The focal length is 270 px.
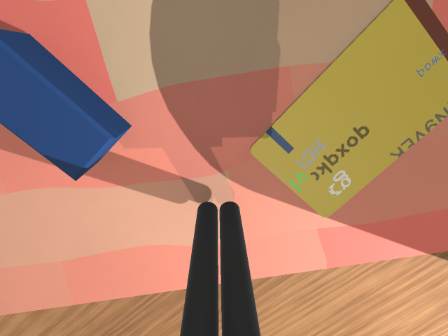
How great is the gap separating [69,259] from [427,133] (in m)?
0.181

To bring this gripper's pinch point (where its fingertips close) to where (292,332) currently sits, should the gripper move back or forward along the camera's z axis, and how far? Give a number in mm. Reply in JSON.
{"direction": "forward", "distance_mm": 42}

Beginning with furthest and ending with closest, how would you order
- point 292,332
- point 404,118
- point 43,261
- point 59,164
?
point 292,332 → point 43,261 → point 404,118 → point 59,164

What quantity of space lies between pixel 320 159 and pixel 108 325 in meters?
0.150

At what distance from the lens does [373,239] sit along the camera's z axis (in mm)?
138

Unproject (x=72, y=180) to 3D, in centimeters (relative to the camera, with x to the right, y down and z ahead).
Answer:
(-6.9, 0.6, 12.0)

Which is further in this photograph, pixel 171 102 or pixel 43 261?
pixel 43 261

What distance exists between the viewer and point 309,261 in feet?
0.467

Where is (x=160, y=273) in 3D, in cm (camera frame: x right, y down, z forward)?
(-3.4, 5.6, 14.1)

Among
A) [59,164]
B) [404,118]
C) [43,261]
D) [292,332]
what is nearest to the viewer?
[59,164]

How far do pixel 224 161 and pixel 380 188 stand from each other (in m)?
0.076

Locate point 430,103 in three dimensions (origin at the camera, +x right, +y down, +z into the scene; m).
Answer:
(0.087, -0.027, 0.113)

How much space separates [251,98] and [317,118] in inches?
1.17

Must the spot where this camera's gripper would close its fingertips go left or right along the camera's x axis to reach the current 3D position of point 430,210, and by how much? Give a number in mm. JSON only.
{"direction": "right", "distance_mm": 106}

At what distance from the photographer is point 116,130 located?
0.320ft

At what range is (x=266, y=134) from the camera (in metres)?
0.115

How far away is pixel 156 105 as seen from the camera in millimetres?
110

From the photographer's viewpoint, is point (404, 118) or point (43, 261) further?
point (43, 261)

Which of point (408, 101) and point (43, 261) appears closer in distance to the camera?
point (408, 101)

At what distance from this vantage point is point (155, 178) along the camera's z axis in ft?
0.399

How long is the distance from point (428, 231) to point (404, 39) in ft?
0.317

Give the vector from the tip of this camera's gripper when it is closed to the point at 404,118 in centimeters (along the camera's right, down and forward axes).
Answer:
(8.0, -4.1, -0.6)

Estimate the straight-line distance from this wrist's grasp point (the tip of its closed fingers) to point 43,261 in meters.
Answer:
0.095

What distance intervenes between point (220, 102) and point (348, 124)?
0.183ft

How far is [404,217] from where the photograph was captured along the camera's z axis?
13.4 centimetres

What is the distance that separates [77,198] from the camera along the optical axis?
0.124 m

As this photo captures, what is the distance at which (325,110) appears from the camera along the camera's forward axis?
11.2cm
